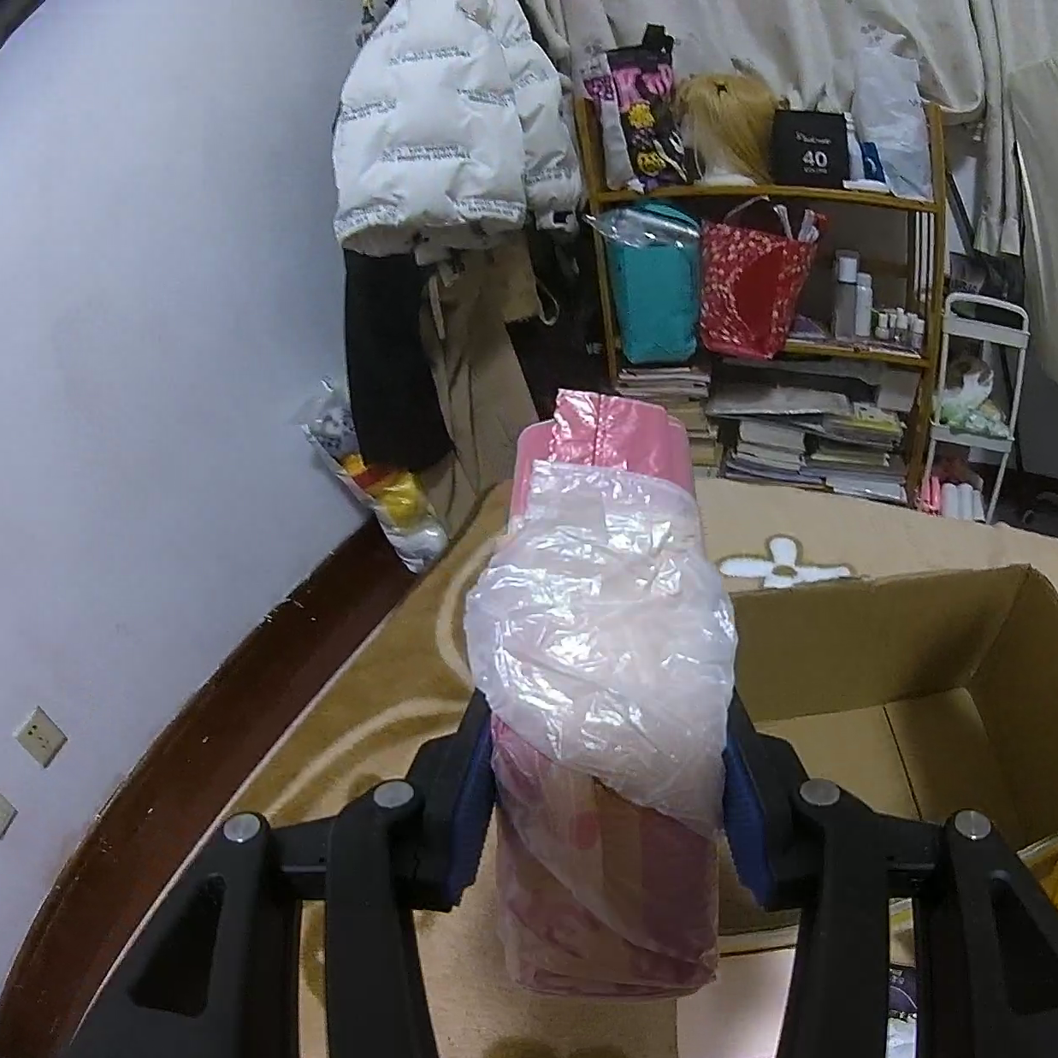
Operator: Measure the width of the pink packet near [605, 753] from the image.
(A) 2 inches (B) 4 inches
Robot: (A) 2 inches
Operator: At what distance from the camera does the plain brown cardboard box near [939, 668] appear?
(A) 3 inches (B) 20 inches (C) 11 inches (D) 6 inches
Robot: (C) 11 inches
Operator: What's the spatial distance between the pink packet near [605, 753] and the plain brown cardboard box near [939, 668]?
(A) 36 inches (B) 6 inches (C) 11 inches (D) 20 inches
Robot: (C) 11 inches
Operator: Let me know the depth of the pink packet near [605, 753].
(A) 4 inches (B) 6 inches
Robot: (A) 4 inches
